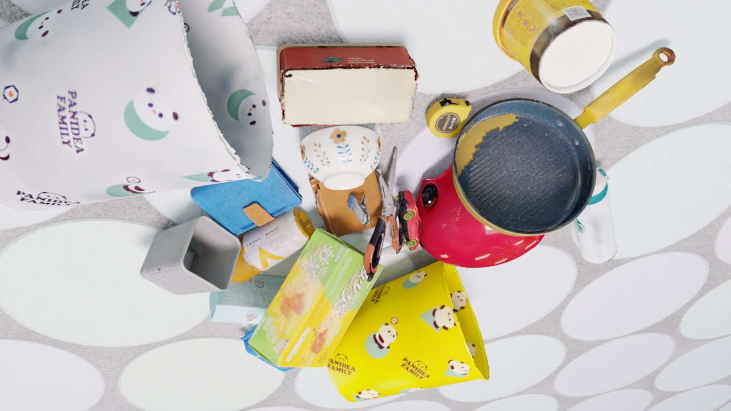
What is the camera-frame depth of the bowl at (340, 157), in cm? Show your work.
Edge pixels: (300, 153), (380, 153)
Actual span across the line of sight ≈ 11.0 cm
Span in pixels = 380 − 300 = 80 px
Focal length ≈ 520 px
Distance from the camera = focal length × actual span / span in pixels = 520 × 11.0 / 80 = 71.5 cm
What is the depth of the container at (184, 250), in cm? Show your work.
Edge pixels: (146, 256), (238, 256)
Actual span across the line of sight ≈ 14.1 cm
Span in pixels = 238 − 146 = 92 px
Distance from the camera = focal length × actual span / span in pixels = 520 × 14.1 / 92 = 79.7 cm
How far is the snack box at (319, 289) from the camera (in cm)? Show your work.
Edge pixels: (348, 244), (275, 366)
Actual span across the line of sight ≈ 23.0 cm
Span in pixels = √((348 − 275)² + (366 − 244)²) = 142 px
Distance from the camera = focal length × actual span / span in pixels = 520 × 23.0 / 142 = 84.2 cm
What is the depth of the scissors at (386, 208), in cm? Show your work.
Edge pixels: (392, 151), (373, 278)
Actual span across the line of sight ≈ 20.5 cm
Span in pixels = √((392 − 373)² + (278 − 151)²) = 128 px
Distance from the camera = focal length × actual span / span in pixels = 520 × 20.5 / 128 = 83.3 cm
